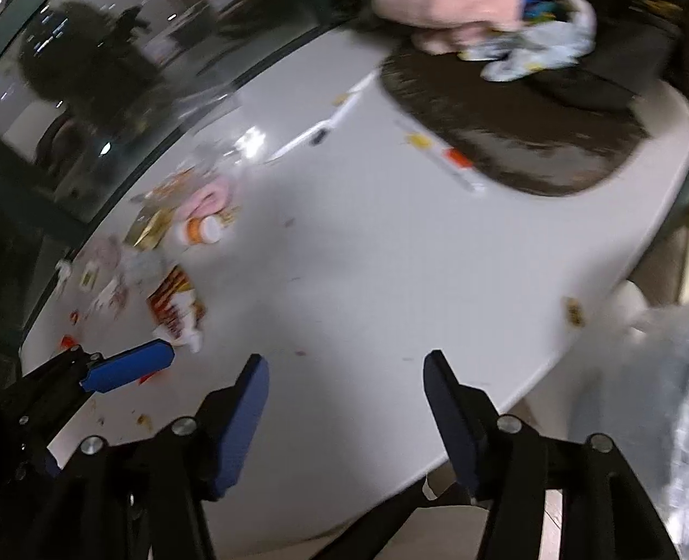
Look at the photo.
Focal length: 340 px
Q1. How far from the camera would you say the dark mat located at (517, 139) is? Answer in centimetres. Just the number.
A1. 32.5

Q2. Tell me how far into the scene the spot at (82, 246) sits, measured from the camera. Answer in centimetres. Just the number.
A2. 67.2

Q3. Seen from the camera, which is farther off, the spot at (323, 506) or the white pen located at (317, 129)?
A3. white pen located at (317, 129)

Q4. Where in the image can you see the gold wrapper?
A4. (150, 231)

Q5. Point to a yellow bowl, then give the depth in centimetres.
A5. yellow bowl not visible

